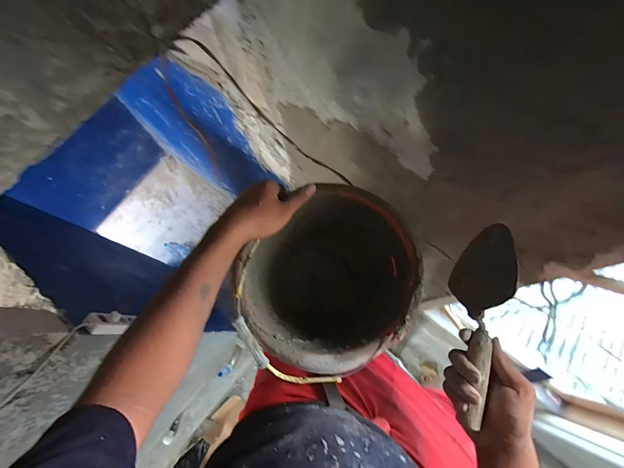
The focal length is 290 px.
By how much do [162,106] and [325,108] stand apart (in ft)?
4.94

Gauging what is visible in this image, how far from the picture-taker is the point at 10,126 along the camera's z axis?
413 mm

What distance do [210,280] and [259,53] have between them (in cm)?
54.4

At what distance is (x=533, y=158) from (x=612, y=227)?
0.14 metres

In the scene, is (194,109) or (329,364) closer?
(329,364)

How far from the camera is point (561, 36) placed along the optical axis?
31.0cm

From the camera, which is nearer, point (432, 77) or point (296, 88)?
point (432, 77)

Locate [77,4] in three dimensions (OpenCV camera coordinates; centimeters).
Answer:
(-31.3, -30.6, 39.0)

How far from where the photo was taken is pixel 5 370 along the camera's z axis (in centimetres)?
66.5

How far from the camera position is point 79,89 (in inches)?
17.56

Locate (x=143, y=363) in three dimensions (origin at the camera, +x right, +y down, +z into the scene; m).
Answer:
(-0.198, 0.152, 0.342)

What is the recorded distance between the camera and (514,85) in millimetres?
358

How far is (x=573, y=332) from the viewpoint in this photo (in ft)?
3.80

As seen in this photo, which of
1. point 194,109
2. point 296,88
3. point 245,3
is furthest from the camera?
point 194,109

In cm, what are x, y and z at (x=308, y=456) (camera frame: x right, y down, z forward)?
(-0.4, 24.7, 32.4)

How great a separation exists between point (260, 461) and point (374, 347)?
195 millimetres

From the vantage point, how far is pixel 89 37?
42.5 centimetres

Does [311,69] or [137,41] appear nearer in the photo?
[137,41]

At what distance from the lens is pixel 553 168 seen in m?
0.40

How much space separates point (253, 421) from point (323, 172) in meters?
0.67

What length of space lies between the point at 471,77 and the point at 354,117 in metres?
0.25

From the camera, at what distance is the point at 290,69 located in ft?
2.02

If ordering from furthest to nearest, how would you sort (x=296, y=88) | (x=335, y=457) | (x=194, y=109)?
(x=194, y=109) → (x=296, y=88) → (x=335, y=457)
